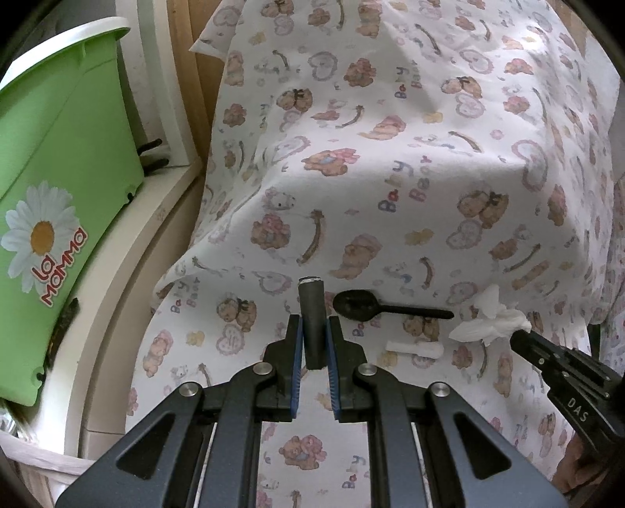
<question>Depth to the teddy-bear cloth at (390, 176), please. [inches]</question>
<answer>4.5 in</answer>
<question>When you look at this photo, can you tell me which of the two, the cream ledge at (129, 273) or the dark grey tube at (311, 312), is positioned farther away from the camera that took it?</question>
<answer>the cream ledge</answer>
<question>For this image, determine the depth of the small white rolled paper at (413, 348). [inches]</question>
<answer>7.2 in</answer>
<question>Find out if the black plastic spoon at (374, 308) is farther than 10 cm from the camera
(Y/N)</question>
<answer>Y</answer>
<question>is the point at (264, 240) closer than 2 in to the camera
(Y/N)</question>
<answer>N</answer>
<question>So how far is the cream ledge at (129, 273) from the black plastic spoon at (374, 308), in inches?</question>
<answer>10.9 in</answer>
